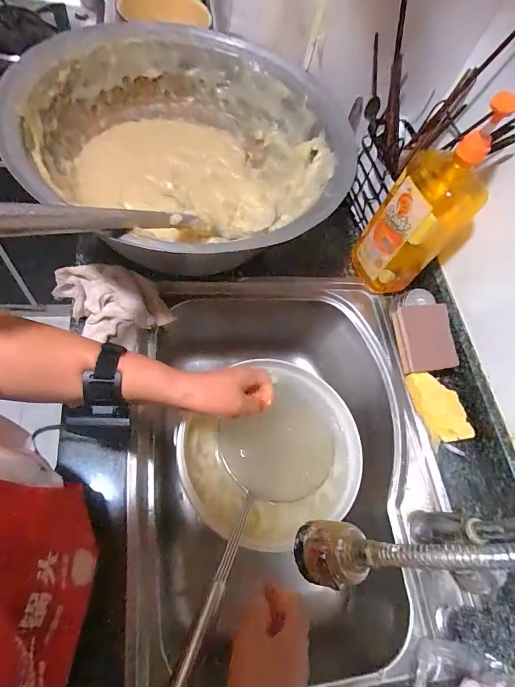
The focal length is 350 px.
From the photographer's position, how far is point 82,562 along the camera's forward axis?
307 millimetres

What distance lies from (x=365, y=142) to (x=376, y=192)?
0.094 meters

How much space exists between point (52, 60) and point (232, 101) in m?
0.261

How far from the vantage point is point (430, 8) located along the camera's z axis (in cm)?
59.3

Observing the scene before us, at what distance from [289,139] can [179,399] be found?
17.63 inches

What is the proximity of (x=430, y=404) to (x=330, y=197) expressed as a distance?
0.327 metres

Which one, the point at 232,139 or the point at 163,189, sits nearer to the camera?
the point at 163,189

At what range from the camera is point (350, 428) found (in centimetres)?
49.1

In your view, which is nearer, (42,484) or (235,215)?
(42,484)

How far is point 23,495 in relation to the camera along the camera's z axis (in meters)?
0.260

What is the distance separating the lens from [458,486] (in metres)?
0.505

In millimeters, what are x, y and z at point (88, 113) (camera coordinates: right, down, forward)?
(-246, -329, 517)

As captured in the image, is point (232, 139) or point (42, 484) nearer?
point (42, 484)

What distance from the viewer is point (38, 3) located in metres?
0.804

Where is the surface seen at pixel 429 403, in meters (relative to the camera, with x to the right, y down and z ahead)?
(0.252, 0.091, 0.539)

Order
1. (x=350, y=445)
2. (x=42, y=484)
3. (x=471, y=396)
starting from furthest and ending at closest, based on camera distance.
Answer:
(x=471, y=396), (x=350, y=445), (x=42, y=484)

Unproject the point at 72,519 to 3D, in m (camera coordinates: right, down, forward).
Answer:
(-0.172, 0.164, 0.308)

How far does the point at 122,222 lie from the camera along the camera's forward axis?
0.364m

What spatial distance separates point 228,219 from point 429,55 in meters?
0.462

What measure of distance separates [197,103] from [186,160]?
0.361 feet

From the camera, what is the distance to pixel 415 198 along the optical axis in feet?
1.679

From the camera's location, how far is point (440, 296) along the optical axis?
0.614 meters

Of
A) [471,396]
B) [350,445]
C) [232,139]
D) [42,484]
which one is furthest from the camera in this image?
[232,139]
